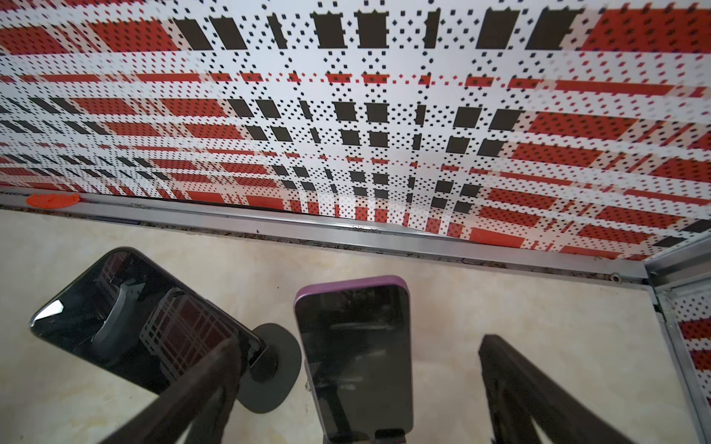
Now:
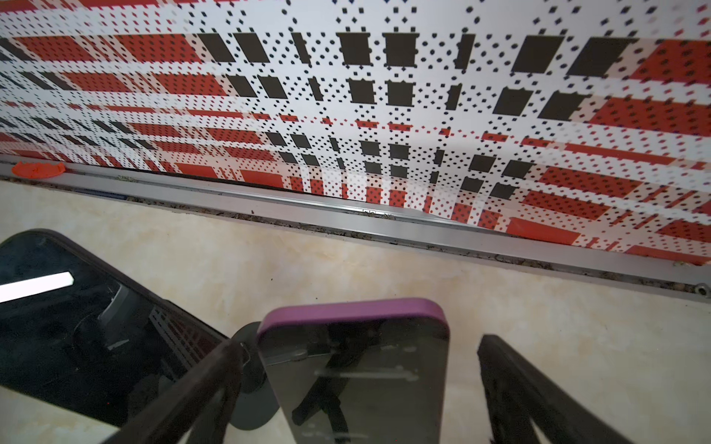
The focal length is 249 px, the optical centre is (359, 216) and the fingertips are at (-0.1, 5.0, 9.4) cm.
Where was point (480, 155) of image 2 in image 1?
[442, 180]
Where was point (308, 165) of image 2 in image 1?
[306, 190]
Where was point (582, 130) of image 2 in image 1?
[508, 163]
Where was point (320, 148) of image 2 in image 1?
[316, 176]
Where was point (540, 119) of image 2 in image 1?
[479, 156]
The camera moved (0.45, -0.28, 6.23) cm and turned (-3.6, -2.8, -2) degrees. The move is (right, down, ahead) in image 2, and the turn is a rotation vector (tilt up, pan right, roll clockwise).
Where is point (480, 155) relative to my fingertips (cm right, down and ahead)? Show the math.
In image 1: (442, 180)
Lens distortion: small
Without the rotation = (442, 180) rotated by (3.6, 2.8, 2) degrees = (458, 166)
Disparity in x = 458 - 480 = -22 px
Pixels from centre = 458 - 359 = 99 px
Depth = (focal length * move right - pixels from centre * move ahead) / disparity = (249 * 0.45 - 99 * 6.23) / (-22) = (112.05 - 616.77) / (-22) = -504.72 / (-22) = 22.9 cm
Right of the camera ≈ 11.2 cm
Down from the camera ≈ -5.3 cm
From the fingertips = (right, down, depth) - fingertips = (11.2, -5.3, 22.9) - (-0.1, 5.0, 9.4) = (11.3, -10.3, 13.5) cm
Would the fingertips close on that exact spot? no
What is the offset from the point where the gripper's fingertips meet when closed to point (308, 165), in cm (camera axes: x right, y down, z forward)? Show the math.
In image 1: (306, 190)
Lens distortion: small
Without the rotation = (306, 190) rotated by (3.6, 2.8, 2) degrees = (319, 173)
Disparity in x = 319 - 308 = 11 px
Pixels from centre = 319 - 359 = -40 px
Depth = (focal length * move right - pixels from centre * move ahead) / disparity = (249 * 0.45 - (-40) * 6.23) / 11 = (112.05 - (-249.2)) / 11 = 361.25 / 11 = 32.8 cm
Right of the camera ≈ -6.8 cm
Down from the camera ≈ -6.4 cm
From the fingertips = (right, down, depth) - fingertips = (-6.8, -6.4, 32.8) - (-0.1, 5.0, 9.4) = (-6.7, -11.4, 23.4) cm
Would the fingertips close on that exact spot? no
